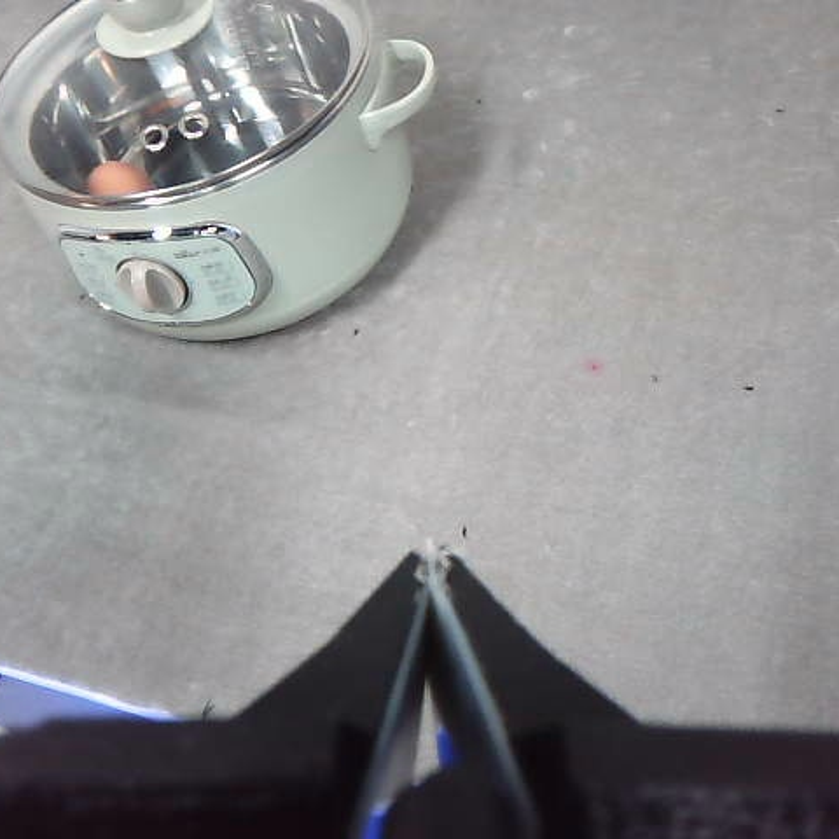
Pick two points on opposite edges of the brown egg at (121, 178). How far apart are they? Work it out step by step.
Real span ≈ 4.1 cm
Opposite edges: (88, 178), (149, 178)
Span in the image = 149 − 88 = 61 px
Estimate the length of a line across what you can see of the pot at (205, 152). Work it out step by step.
Real span ≈ 23.6 cm
Opposite edges: (9, 170), (409, 170)
Span in the image = 409 − 9 = 400 px
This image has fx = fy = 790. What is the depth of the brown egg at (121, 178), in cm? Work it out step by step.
Distance = focal length × real span ÷ span in the image = 790 × 4.1 ÷ 61 = 53.1 cm
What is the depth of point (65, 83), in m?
0.51
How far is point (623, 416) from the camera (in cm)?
45.9
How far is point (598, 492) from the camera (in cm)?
43.7
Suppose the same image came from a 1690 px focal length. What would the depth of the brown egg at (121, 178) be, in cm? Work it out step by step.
Distance = focal length × real span ÷ span in the image = 1690 × 4.1 ÷ 61 = 113.6 cm
